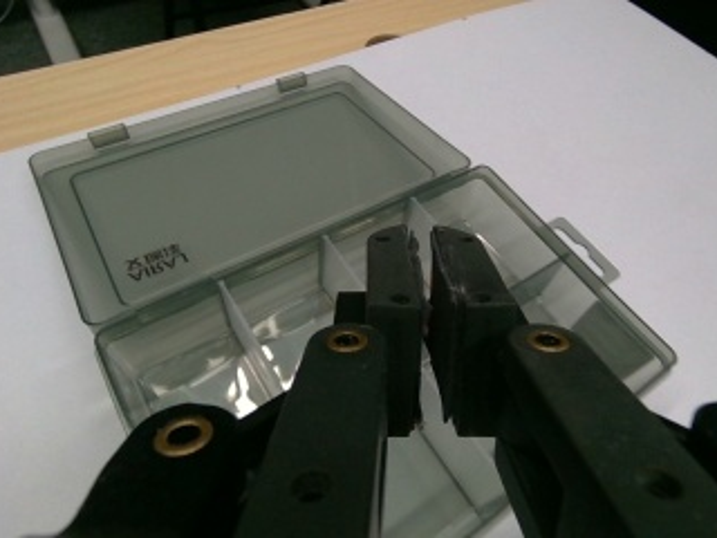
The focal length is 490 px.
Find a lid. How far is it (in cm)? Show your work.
Location: (187, 191)
Edges: (58, 243), (393, 102)
Span in the image = √((393 − 58)² + (243 − 102)²) = 363 px
Actual span ≈ 20.2 cm
Distance = focal length × actual span / span in the image = 490 × 20.2 / 363 = 27.3 cm
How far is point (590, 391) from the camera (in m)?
0.063
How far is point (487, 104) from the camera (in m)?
0.346
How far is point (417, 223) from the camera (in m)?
0.235
